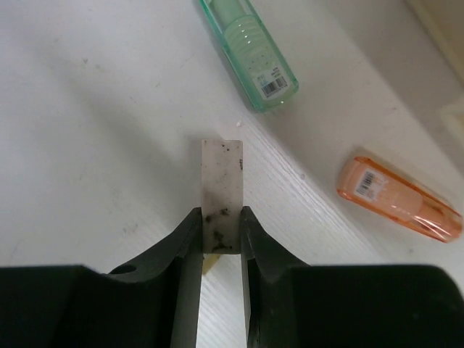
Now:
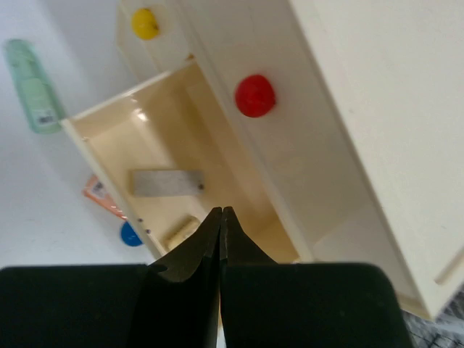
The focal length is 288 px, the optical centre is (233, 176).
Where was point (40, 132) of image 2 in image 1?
[267, 109]
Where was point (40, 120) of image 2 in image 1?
[266, 89]
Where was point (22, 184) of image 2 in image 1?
[252, 196]
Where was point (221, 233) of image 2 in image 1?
on the gripper
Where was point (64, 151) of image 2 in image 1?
[299, 132]
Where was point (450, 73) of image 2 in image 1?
out of view
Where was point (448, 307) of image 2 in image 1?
out of view
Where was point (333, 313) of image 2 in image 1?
on the gripper
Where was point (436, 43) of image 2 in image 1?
out of view
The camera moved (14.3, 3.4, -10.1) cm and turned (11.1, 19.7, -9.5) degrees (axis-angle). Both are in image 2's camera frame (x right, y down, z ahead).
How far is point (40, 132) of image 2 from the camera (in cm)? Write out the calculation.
Match in image 1: (267, 109)
Lens distortion: small
Corrected for the turn = (267, 109) rotated by (-11.1, -19.7, 9.5) degrees = (173, 164)
Shift in x = 173 - 40 = 133 px
Pixels from centre = 173 - 233 = -60 px
Depth = (focal length * move right - pixels from centre * move ahead) / shift = (288 * 14.3 - (-60) * (-10.1)) / 133 = (4118.4 - 606) / 133 = 3512.4 / 133 = 26.4 cm
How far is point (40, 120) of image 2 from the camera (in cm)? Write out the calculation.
Match in image 1: (266, 89)
Lens distortion: small
Corrected for the turn = (266, 89) rotated by (-11.1, -19.7, 9.5) degrees = (176, 145)
Shift in x = 176 - 40 = 136 px
Pixels from centre = 176 - 233 = -57 px
Depth = (focal length * move right - pixels from centre * move ahead) / shift = (288 * 14.3 - (-57) * (-10.1)) / 136 = (4118.4 - 575.7) / 136 = 3542.7 / 136 = 26.0 cm
